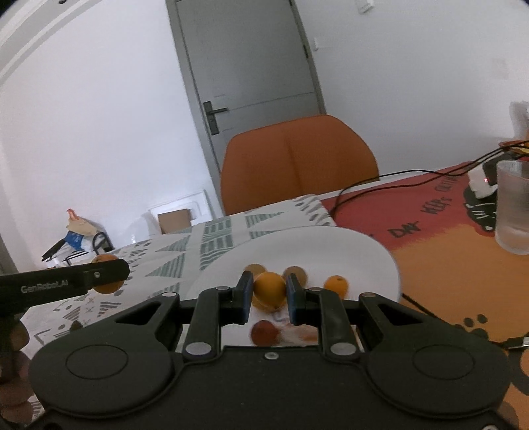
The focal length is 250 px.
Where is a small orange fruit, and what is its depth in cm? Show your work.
Position in the image: (337, 282)
Opposite edges: (327, 278), (347, 291)
Span in pixels = sqrt((347 - 327)**2 + (291 - 278)**2) = 24 px
Real span ~ 2.2 cm
Distance from the camera = focal length * real span / span in pixels = 250 * 2.2 / 24 = 22.9 cm
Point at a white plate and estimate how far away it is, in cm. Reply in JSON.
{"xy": [326, 251], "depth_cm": 27.4}
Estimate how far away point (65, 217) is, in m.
1.585
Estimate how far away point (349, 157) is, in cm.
71.2
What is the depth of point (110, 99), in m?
1.360
